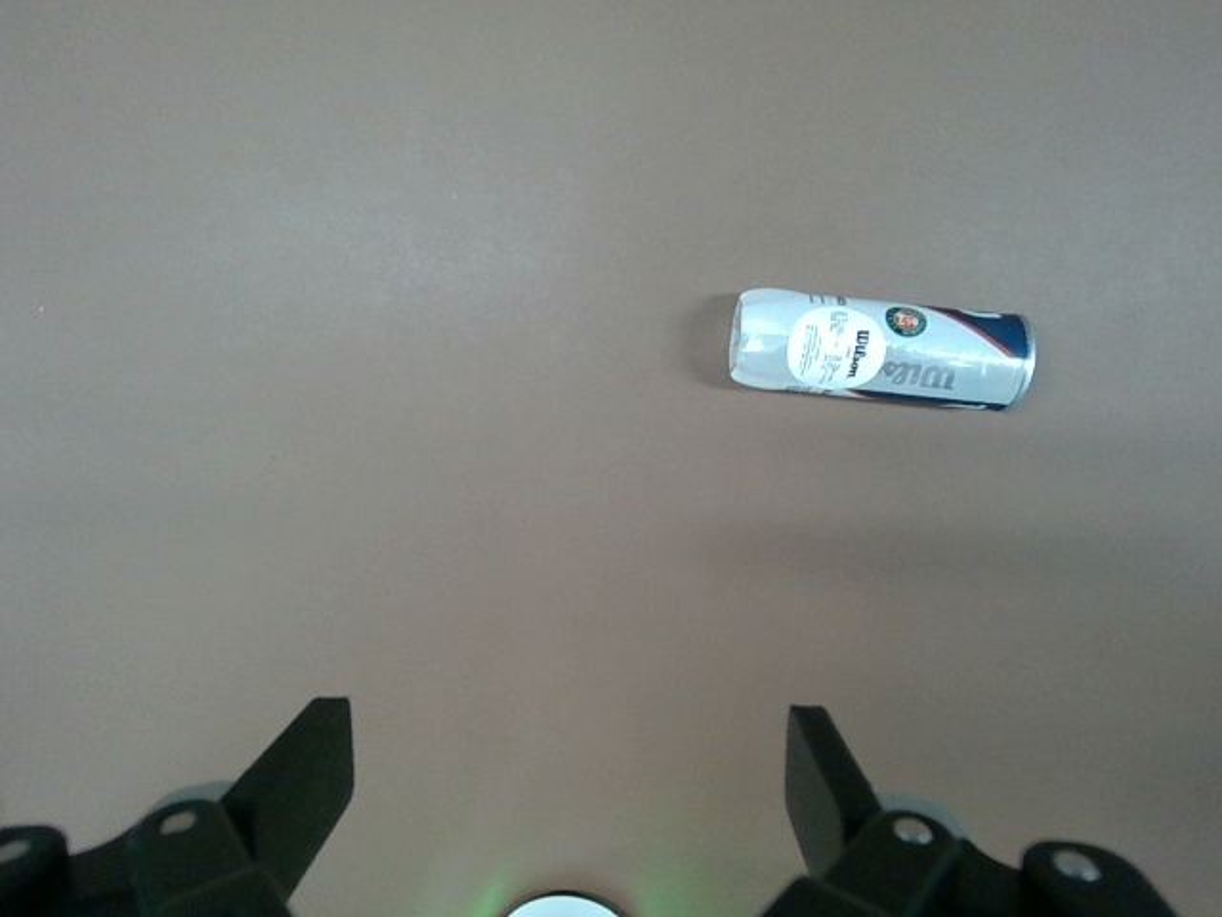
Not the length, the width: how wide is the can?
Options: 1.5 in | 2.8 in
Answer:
2.8 in
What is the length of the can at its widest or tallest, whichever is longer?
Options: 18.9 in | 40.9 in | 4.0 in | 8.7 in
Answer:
8.7 in
